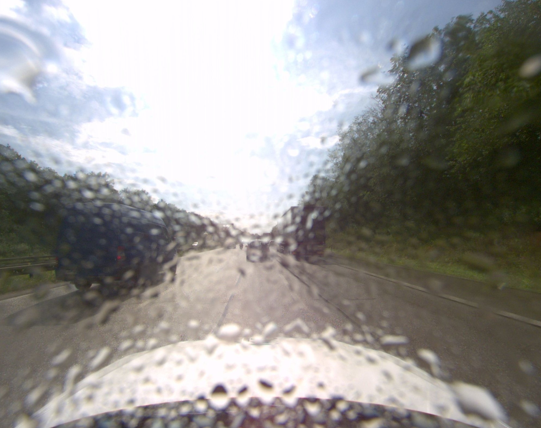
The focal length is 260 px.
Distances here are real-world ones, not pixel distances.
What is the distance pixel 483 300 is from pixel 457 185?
15761mm

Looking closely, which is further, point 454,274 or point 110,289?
point 454,274

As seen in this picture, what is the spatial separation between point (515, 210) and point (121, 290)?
1811cm

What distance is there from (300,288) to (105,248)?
18.3 feet

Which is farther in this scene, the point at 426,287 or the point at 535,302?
the point at 426,287

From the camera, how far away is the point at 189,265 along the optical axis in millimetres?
15647

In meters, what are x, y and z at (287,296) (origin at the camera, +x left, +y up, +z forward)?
(-0.43, -2.24, 7.08)

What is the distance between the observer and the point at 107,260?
21.0 feet

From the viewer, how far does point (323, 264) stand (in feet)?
52.2

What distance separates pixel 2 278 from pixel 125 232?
5.19 m

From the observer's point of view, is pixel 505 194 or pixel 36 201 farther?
pixel 36 201

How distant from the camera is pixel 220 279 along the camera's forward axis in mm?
9961

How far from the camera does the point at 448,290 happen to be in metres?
7.62

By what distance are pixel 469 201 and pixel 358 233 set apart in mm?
14894

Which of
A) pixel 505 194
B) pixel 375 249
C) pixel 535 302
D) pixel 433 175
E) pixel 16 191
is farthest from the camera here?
pixel 16 191

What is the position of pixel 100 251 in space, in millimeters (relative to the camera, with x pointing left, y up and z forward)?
(4338, -935, 6340)

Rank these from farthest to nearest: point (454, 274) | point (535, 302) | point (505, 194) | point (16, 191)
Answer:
point (16, 191)
point (505, 194)
point (454, 274)
point (535, 302)

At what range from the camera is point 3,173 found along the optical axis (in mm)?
32112

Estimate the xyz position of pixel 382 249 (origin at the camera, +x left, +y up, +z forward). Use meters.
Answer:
(-9.96, -3.29, 24.29)

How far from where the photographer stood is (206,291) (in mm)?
7517

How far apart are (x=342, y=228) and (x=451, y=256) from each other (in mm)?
29664

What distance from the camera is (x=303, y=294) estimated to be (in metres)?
7.15

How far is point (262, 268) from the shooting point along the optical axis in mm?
13473
